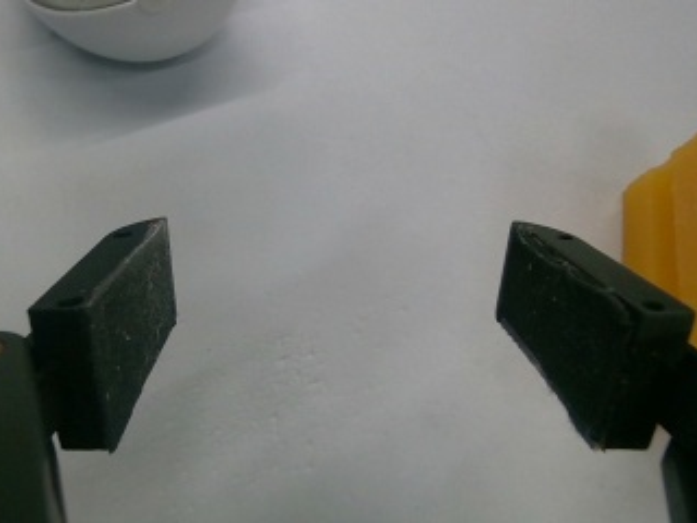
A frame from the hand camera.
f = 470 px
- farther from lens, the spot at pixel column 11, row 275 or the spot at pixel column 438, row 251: The spot at pixel column 438, row 251.
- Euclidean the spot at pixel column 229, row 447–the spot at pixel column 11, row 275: 0.088 m.
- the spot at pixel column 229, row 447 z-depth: 0.134 m.
